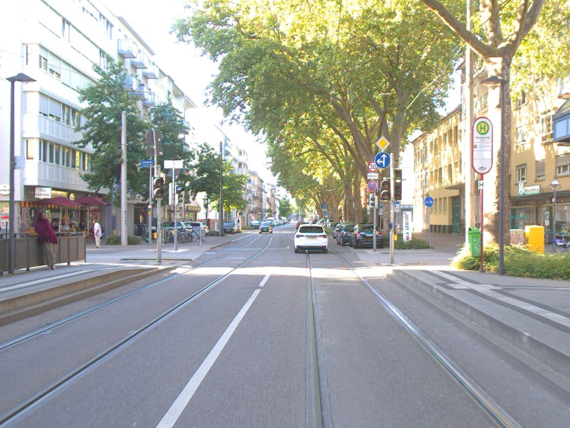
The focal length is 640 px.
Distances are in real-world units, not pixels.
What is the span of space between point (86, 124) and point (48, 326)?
4005 centimetres

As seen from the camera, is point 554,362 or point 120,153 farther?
point 120,153

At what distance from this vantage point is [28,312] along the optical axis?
10.5 meters

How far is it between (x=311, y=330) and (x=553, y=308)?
3457 millimetres

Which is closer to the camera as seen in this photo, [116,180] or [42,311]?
[42,311]

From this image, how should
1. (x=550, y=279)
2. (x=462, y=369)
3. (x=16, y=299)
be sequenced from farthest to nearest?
(x=550, y=279)
(x=16, y=299)
(x=462, y=369)

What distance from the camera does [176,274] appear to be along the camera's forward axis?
64.3ft

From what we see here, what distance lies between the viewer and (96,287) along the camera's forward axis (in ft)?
47.1

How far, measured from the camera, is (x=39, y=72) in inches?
1551

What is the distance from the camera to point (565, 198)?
39914 mm

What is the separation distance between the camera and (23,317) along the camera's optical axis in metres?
10.2

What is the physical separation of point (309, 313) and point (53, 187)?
1345 inches

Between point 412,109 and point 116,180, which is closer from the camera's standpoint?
point 412,109

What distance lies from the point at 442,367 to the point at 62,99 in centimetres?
4055

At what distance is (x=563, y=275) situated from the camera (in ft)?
48.2

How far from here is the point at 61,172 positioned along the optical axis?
42.9m

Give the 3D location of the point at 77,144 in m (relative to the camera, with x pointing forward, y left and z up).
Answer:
(41.79, 13.23, 4.24)

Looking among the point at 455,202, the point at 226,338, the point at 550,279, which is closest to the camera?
the point at 226,338

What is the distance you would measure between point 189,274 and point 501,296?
1141 centimetres

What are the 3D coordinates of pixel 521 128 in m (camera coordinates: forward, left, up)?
(47.27, -17.74, 6.11)

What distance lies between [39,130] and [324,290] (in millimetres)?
29786

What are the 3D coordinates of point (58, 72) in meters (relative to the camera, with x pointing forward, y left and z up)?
(42.35, 14.62, 8.70)

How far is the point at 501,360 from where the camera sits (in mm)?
7007
